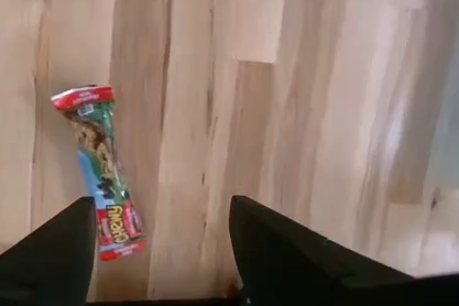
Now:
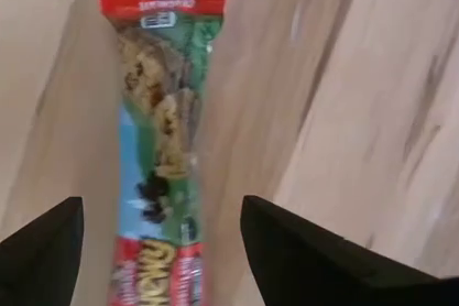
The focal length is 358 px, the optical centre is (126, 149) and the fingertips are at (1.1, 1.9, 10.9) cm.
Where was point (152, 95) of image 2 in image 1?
[93, 144]
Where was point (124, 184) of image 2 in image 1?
[91, 185]
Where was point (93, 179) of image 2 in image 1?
[73, 189]
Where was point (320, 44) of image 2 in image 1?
[159, 97]
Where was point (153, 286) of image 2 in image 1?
[117, 225]
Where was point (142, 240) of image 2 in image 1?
[106, 207]
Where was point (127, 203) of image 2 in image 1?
[95, 193]
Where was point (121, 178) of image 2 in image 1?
[88, 183]
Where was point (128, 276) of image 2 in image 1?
[105, 225]
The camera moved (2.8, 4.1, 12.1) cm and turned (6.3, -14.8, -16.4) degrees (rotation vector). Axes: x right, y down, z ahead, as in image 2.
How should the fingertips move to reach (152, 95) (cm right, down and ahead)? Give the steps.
Same point in image 1: (93, 144)
Lens distortion: small
With the camera's turn undone = (93, 144) rotated by (-6.3, 14.8, 16.4) degrees = (182, 187)
Disparity in y = 187 − 95 = 92 px
Pixels from centre = 187 − 149 = 38 px
Depth = (focal length × move down − pixels from centre × move ahead) / disparity = (358 × 4.1 − 38 × 12.1) / 92 = (1467.8 − 459.8) / 92 = 1008 / 92 = 11.0 cm
Right of the camera = (x − centre x) × depth / focal length = (152 − 126) × 11.0 / 358 = 0.8 cm
Down from the camera = (y − centre y) × depth / focal length = (95 − 149) × 11.0 / 358 = -1.7 cm
From the fingertips = (right, down, depth) − fingertips = (0.8, -1.7, 11.0) − (1.1, 1.9, 10.9) = (-0.3, -3.6, 0.1) cm
Between the fingers? no
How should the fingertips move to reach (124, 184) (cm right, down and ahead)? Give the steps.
Same point in image 1: (91, 185)
Lens distortion: small
With the camera's turn undone = (91, 185) rotated by (-6.3, 14.8, 16.4) degrees = (168, 227)
Disparity in x = 168 − 124 = 44 px
Pixels from centre = 168 − 126 = 42 px
Depth = (focal length × move right − pixels from centre × move ahead) / disparity = (358 × 2.8 − 42 × 12.1) / 44 = (1002.4 − 508.2) / 44 = 494.2 / 44 = 11.2 cm
Right of the camera = (x − centre x) × depth / focal length = (124 − 126) × 11.2 / 358 = -0.1 cm
Down from the camera = (y − centre y) × depth / focal length = (184 − 149) × 11.2 / 358 = 1.1 cm
From the fingertips = (right, down, depth) − fingertips = (-0.1, 1.1, 11.2) − (1.1, 1.9, 10.9) = (-1.2, -0.8, 0.3) cm
Between the fingers? maybe
